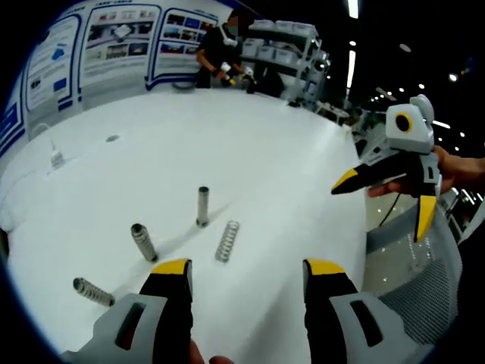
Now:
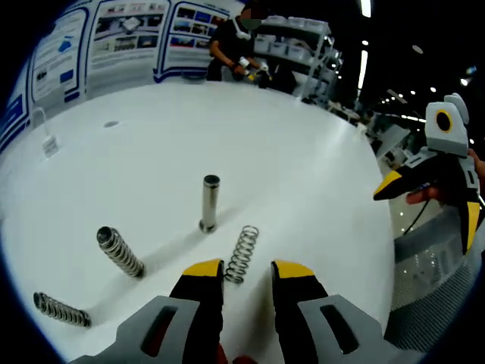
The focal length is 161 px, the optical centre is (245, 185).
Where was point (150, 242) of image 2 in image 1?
[159, 235]
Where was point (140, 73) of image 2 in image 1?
[131, 81]
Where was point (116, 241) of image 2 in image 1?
[143, 233]
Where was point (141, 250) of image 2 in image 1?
[153, 242]
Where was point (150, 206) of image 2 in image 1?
[157, 209]
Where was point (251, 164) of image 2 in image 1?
[235, 172]
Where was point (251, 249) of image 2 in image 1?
[234, 238]
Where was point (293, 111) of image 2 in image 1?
[279, 117]
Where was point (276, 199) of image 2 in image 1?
[256, 200]
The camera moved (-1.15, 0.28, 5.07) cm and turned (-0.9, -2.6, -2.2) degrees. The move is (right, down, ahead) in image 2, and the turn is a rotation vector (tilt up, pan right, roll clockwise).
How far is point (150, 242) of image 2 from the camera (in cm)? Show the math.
Same point in image 1: (159, 235)
Lens distortion: too large to triangulate
Depth by eye ≈ 11.7 cm
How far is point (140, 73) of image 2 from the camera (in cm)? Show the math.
Same point in image 1: (131, 81)
Lens distortion: too large to triangulate
Depth by eye ≈ 60.9 cm
